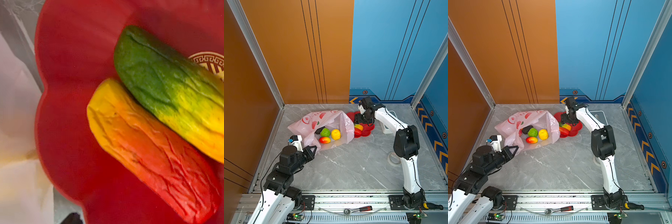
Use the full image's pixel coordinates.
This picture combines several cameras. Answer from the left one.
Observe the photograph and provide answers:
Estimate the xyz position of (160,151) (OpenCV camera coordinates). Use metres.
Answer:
(0.034, 0.025, 0.168)

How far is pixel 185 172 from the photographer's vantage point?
0.162 m

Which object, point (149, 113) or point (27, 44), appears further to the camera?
point (27, 44)

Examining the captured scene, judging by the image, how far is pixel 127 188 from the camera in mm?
211

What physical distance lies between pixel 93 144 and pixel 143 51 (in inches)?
3.49

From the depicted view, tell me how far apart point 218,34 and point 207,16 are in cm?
1.6

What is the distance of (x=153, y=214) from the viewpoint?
197mm

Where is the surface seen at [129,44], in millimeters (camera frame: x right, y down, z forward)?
(13, -47, 179)

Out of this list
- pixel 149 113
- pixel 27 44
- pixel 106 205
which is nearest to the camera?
pixel 149 113

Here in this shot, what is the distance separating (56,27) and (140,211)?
149 millimetres

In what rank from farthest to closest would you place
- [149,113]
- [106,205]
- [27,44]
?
[27,44] → [106,205] → [149,113]

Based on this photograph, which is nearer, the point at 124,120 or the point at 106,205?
the point at 124,120

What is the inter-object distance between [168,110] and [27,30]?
0.183m

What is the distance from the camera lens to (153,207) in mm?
200

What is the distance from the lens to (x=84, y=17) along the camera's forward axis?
0.198 meters

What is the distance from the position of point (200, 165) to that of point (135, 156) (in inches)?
1.80

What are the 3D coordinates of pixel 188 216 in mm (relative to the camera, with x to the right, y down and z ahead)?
(53, 67, 164)

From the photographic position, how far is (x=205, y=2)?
0.565 feet

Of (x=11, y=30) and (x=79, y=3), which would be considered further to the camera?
(x=11, y=30)

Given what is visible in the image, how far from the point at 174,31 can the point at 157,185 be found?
0.115 meters

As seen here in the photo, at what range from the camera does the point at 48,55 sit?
20.8cm

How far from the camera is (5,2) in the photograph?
0.943 ft

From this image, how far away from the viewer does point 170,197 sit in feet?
0.549
